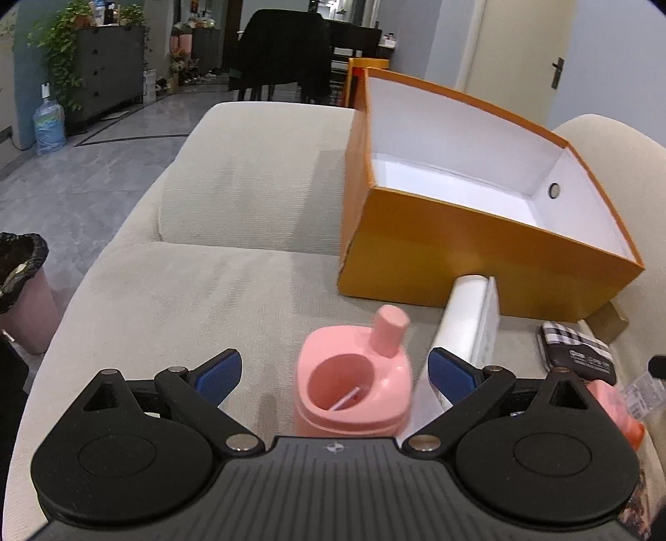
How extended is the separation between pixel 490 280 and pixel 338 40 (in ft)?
8.37

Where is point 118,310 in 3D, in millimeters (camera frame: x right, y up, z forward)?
(-181, -27, 213)

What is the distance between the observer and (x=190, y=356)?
195mm

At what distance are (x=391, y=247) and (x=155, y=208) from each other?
324 mm

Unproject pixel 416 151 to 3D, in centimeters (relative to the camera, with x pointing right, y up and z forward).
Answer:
(10.3, 16.2, 36.5)

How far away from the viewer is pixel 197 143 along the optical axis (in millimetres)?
360

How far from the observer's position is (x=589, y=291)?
22.9cm

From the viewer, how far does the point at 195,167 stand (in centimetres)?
33.9

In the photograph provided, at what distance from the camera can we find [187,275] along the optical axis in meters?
0.26

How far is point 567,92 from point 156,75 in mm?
4096

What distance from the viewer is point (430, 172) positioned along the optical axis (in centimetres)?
37.5

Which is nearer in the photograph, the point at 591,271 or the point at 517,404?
the point at 517,404

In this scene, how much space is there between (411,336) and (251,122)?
1.154ft

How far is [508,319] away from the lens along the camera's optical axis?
0.882ft

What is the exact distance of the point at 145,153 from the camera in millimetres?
1458

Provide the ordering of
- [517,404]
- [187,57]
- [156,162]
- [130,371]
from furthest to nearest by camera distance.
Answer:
[187,57]
[156,162]
[130,371]
[517,404]

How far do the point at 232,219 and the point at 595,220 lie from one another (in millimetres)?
426

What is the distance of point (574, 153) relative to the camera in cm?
29.5

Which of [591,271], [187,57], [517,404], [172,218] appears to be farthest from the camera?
[187,57]

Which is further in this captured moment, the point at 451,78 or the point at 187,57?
the point at 187,57

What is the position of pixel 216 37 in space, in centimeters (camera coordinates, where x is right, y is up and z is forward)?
(-209.4, 423.1, 393.4)

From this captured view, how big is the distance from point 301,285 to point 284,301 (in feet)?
0.08

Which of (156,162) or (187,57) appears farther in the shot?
(187,57)
